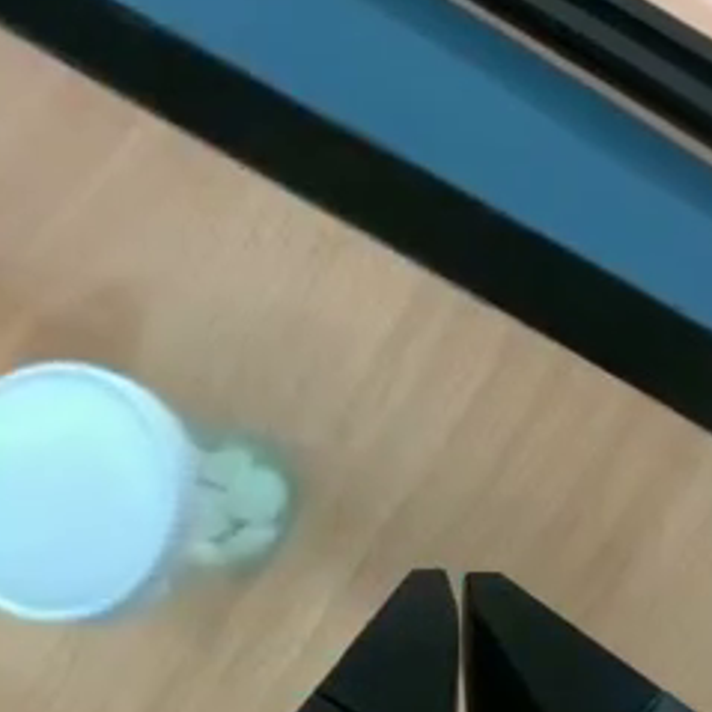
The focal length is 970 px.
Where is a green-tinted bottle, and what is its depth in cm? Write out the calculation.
Position in the image: (64, 490)
Edges: (55, 620), (154, 397)
Span in the image = √((154 - 55)² + (620 - 397)²) = 244 px
Real span ≈ 2.7 cm
Depth = focal length × real span / span in the image = 970 × 2.7 / 244 = 10.7 cm
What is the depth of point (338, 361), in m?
0.157
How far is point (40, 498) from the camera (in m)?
0.108
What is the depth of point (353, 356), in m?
0.156
